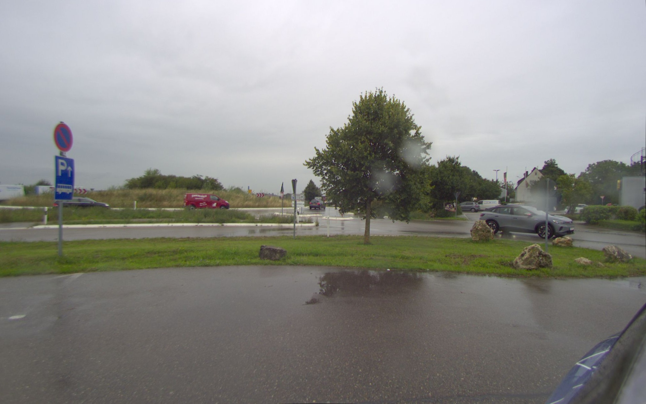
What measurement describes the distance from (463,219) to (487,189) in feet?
116

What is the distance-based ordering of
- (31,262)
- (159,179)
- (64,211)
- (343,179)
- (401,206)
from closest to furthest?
(31,262) < (343,179) < (401,206) < (64,211) < (159,179)

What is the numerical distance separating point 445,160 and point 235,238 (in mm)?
26731

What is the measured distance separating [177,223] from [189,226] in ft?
3.96

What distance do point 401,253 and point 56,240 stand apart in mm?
17154

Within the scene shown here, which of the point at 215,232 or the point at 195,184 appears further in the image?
the point at 195,184

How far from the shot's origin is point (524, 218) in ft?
58.2

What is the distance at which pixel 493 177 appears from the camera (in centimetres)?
6514

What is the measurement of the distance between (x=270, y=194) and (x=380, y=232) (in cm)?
3976

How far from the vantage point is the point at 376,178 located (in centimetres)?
1205

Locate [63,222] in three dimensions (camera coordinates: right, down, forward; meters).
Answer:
(-17.12, 1.57, 22.39)

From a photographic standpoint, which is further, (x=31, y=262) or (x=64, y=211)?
(x=64, y=211)

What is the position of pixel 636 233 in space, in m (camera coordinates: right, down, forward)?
(19.14, 2.03, 20.11)

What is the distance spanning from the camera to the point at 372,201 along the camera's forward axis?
13.1m

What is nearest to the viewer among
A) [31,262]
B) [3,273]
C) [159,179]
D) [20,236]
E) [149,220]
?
[3,273]

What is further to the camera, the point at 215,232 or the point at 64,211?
the point at 64,211

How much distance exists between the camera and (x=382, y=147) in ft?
39.3

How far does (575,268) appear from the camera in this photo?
7.61 metres

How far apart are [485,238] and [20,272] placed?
15539 millimetres

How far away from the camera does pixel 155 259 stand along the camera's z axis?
736cm

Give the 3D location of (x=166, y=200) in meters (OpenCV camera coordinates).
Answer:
(-18.70, 0.29, 41.10)

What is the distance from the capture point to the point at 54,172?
22.3ft

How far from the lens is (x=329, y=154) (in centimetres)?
1205
